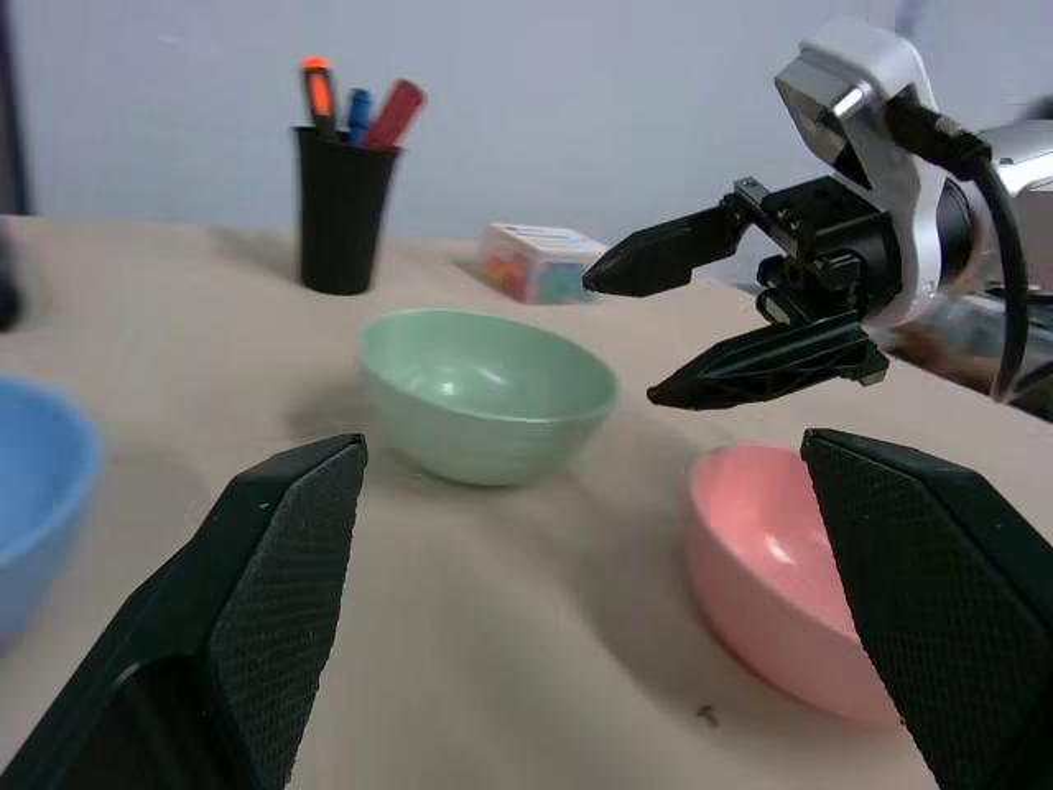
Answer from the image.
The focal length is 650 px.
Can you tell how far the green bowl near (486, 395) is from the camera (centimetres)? Approximately 37.3 centimetres
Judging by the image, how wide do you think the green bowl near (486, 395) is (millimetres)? Approximately 107 millimetres
